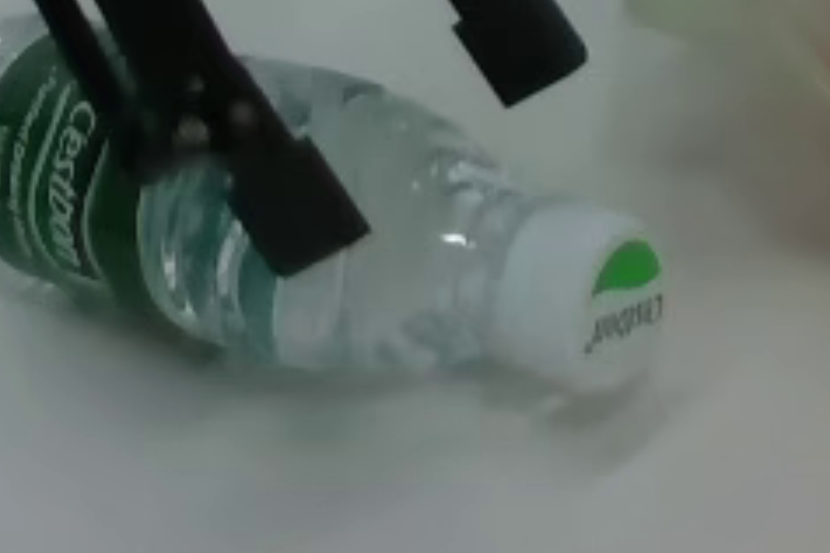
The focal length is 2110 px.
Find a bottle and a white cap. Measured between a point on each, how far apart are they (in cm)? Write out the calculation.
Bottle: pixel (478, 271), depth ~ 38.5 cm
White cap: pixel (579, 292), depth ~ 37.1 cm
Offset across the image ~ 1.7 cm
Depth offset = 38.5 - 37.1 = 1.4 cm
Distance = sqrt(offset across the image**2 + depth offset**2) = sqrt(1.7**2 + 1.4**2) = 2.2 cm
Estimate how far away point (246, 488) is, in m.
0.409
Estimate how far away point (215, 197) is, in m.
0.411
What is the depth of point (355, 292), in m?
0.397
